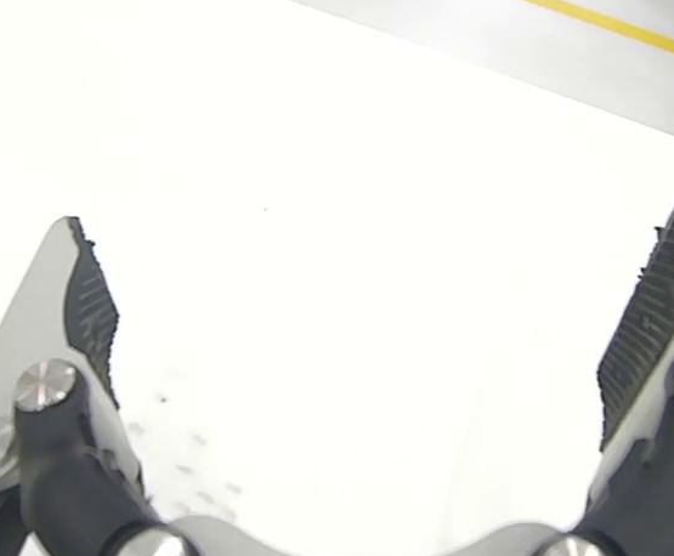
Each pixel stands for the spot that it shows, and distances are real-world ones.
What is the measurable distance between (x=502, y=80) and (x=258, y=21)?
0.205 metres

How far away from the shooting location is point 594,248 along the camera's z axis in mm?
380

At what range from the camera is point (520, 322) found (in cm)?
34.4

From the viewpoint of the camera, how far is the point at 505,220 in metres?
0.381

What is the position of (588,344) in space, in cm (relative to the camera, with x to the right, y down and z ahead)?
(14.8, 3.7, 34.2)

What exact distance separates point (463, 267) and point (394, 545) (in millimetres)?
158

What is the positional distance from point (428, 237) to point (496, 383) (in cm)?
9.6

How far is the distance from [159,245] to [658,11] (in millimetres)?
2400

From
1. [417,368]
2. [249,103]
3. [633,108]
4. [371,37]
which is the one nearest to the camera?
[417,368]

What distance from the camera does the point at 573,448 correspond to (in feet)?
1.017

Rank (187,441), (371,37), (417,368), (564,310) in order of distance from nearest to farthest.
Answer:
(187,441)
(417,368)
(564,310)
(371,37)

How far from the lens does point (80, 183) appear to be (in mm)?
348

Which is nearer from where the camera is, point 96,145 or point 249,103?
point 96,145

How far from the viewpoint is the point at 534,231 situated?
0.380 m

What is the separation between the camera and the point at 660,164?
429mm

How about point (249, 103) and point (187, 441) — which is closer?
point (187, 441)

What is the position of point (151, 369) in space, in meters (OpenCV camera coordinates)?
(-0.089, 0.044, 0.299)

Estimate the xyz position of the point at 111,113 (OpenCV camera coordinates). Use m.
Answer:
(-0.147, -0.110, 0.379)

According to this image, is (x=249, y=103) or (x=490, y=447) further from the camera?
(x=249, y=103)

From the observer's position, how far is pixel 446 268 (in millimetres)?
355

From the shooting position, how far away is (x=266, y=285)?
0.332 metres

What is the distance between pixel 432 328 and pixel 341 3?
174.5 cm

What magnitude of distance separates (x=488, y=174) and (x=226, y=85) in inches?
7.76
